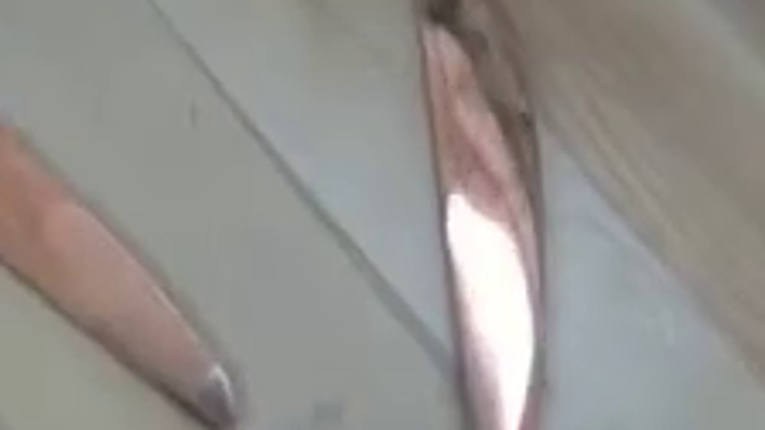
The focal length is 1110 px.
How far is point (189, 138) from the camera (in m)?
0.225
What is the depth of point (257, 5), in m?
0.229
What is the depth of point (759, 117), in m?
0.221
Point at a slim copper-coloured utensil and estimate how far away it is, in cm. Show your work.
Location: (486, 145)
Edge pixels: (431, 141), (532, 128)
Size in the image = sqrt((532 - 431)^2 + (141 - 128)^2) = 102 px
Physical size: about 2.1 cm
Depth = focal length * physical size / size in the image = 1110 * 2.1 / 102 = 22.9 cm
